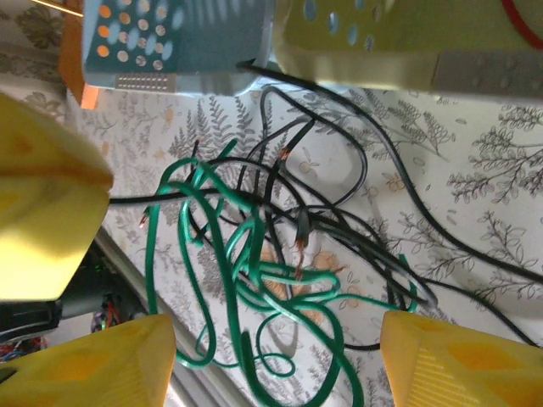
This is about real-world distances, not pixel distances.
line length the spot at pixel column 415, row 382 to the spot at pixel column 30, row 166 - 0.097 metres
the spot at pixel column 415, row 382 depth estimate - 0.073 metres
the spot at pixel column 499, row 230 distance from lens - 0.152 metres
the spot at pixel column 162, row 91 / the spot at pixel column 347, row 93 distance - 0.108 metres
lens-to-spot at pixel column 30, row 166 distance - 0.072 metres
